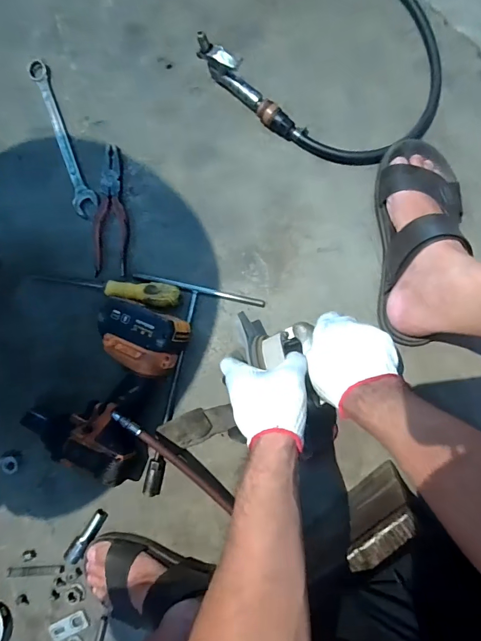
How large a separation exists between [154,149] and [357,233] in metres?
0.326

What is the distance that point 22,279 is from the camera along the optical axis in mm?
622

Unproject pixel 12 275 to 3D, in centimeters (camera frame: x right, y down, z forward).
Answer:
(-35.9, -7.1, 62.1)

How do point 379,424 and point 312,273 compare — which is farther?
point 312,273

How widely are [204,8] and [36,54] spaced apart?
276 millimetres

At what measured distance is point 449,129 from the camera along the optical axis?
0.534m

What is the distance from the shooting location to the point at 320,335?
1.419 ft

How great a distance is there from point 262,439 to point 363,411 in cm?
9.4

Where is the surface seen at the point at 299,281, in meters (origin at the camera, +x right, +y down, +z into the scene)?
(0.082, -0.054, 0.556)

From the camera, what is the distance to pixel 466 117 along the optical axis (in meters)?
0.532

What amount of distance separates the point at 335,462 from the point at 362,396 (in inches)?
8.63

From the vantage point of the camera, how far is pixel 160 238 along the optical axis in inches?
23.13

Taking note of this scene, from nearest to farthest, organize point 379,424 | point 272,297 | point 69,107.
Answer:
point 379,424 → point 272,297 → point 69,107

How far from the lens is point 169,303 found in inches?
21.42

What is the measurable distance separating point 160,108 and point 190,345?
0.363 metres

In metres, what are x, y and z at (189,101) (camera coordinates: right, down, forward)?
(-0.077, -0.329, 0.594)

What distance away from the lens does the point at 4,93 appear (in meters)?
0.629

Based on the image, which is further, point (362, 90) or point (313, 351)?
point (362, 90)

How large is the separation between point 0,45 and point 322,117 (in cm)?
52.7

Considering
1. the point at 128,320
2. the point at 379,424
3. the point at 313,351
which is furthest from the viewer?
the point at 128,320

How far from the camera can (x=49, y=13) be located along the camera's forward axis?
63.7 cm

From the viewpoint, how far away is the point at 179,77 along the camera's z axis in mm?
596
